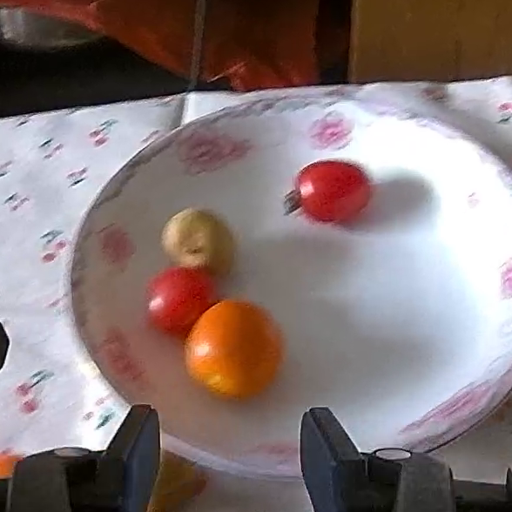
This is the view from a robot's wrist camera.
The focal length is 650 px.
Any idea how wide the orange fruit is (inches)?
Answer:
1.2 inches
what depth is the flowered plate at
I need it in inches.
Answer:
8.8 inches
